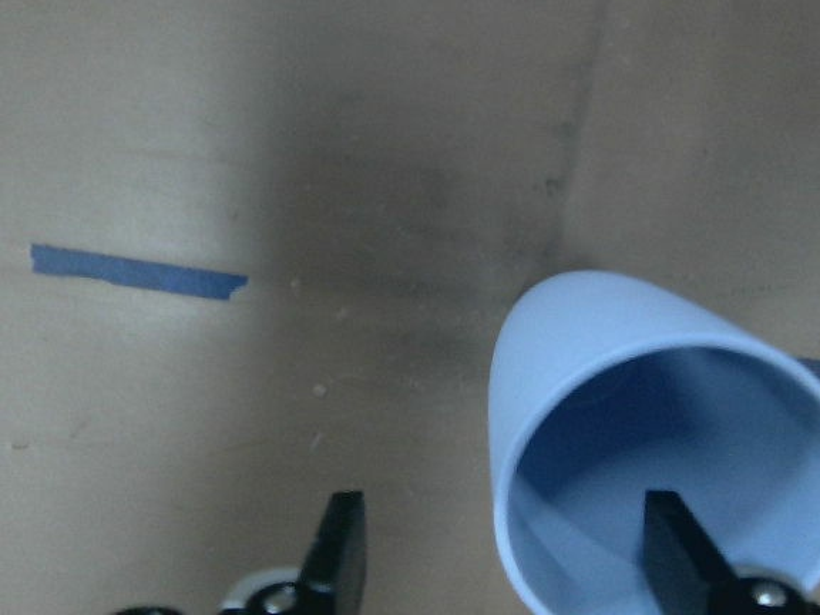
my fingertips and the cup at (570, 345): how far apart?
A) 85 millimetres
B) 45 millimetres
B
